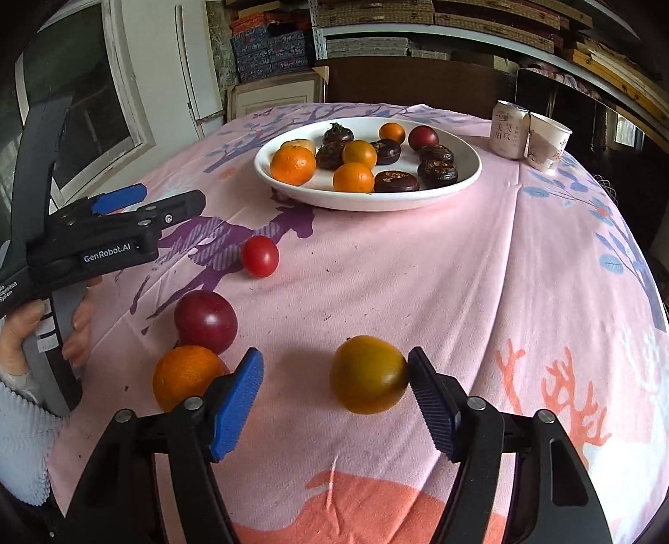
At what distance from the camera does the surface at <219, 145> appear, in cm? about 45.2 cm
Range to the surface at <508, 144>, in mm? about 302 mm
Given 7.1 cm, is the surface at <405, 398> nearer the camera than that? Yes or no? no
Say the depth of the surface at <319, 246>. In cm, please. about 20.5 cm
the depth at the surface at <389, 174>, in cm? about 21.7 cm
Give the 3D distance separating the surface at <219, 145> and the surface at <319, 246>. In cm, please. about 41.0 cm
